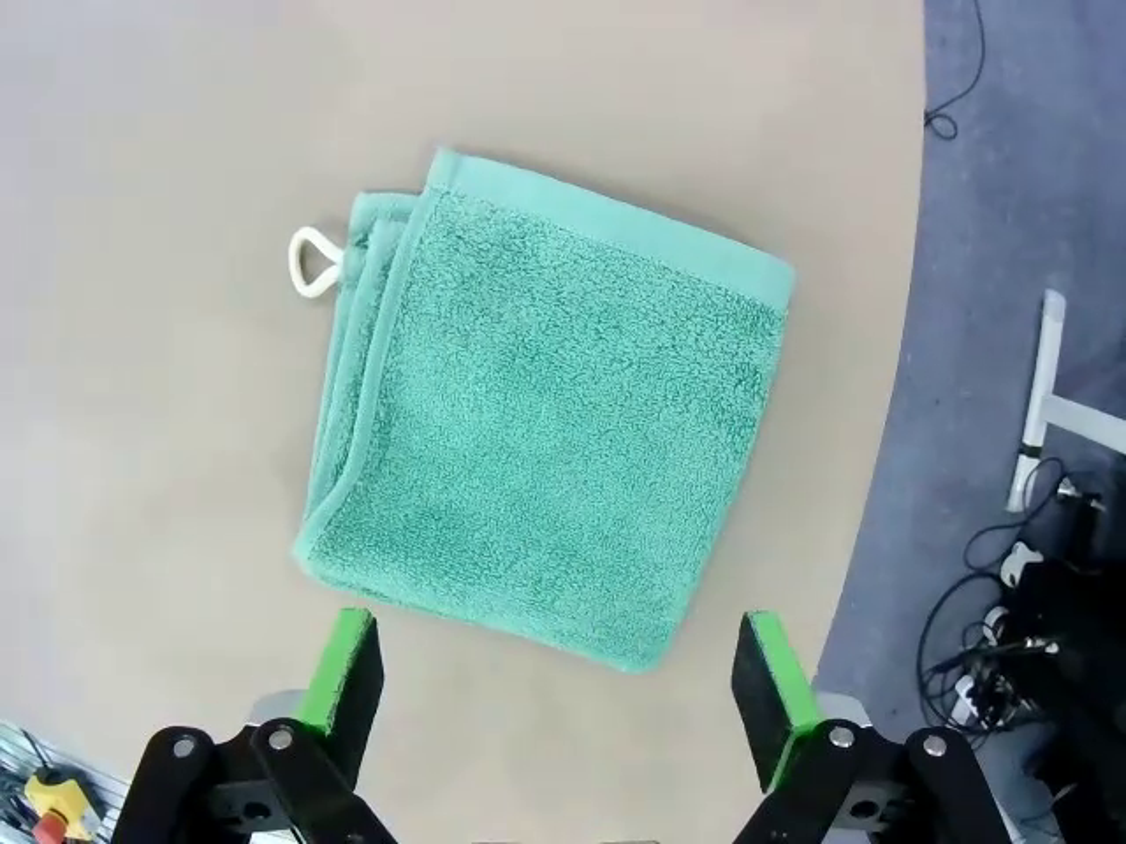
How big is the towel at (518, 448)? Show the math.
True span ≈ 18.1 cm
Endpoints: (470, 621), (592, 191)
Span in the image = √((592 − 470)² + (621 − 191)²) = 447 px
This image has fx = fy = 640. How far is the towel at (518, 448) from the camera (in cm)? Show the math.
Depth = focal length × true span ÷ span in the image = 640 × 18.1 ÷ 447 = 25.9 cm
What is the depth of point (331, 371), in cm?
25.8
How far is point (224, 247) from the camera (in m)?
0.253
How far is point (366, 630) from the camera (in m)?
0.125
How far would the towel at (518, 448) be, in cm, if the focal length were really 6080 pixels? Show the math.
Depth = focal length × true span ÷ span in the image = 6080 × 18.1 ÷ 447 = 246.2 cm
